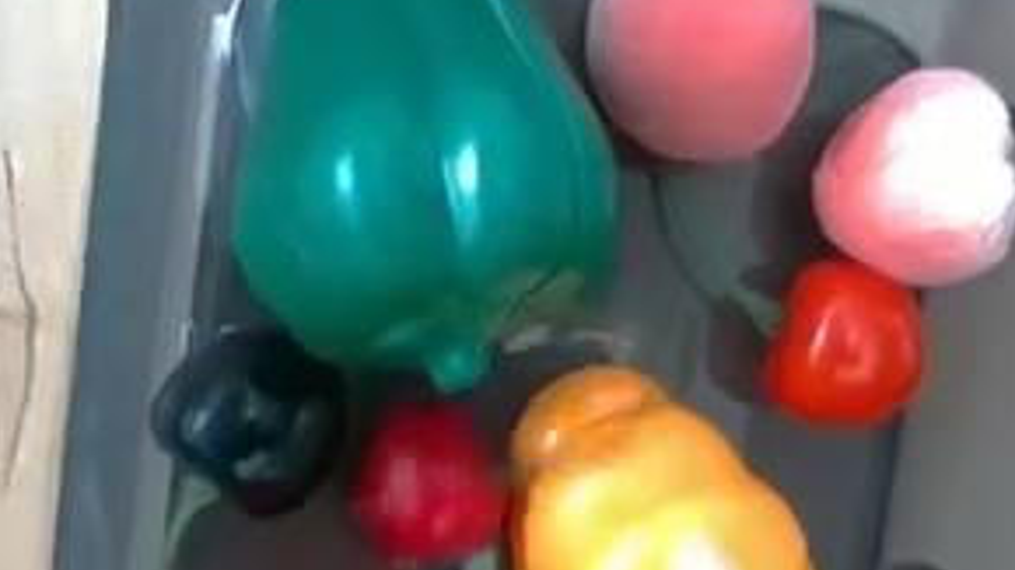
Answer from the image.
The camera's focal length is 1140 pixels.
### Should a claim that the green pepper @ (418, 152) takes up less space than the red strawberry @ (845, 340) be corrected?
yes

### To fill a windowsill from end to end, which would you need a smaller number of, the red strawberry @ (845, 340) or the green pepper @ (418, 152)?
the green pepper

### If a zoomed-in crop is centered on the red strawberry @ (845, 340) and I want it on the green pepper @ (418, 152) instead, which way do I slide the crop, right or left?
left

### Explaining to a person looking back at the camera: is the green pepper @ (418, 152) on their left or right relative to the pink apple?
right

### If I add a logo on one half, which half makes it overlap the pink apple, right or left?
right

